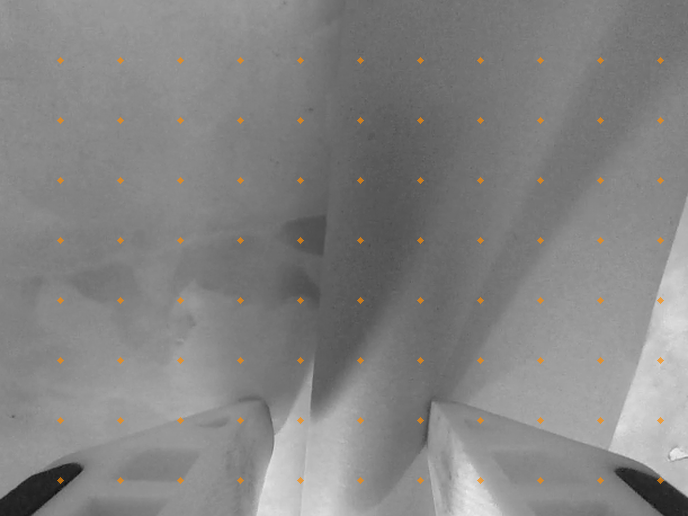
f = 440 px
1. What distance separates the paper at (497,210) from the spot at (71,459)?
3.3 inches
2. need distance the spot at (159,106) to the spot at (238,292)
1.3 inches
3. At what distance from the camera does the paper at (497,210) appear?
3.5 inches
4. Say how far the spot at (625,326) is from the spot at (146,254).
4.4 inches
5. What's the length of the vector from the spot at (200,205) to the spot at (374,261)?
1.3 inches
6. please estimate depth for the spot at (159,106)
2.7 inches
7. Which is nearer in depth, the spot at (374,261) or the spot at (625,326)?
the spot at (374,261)
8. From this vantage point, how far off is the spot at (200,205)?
3.0 inches
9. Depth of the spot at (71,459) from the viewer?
2.6 inches
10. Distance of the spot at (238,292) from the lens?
3.2 inches
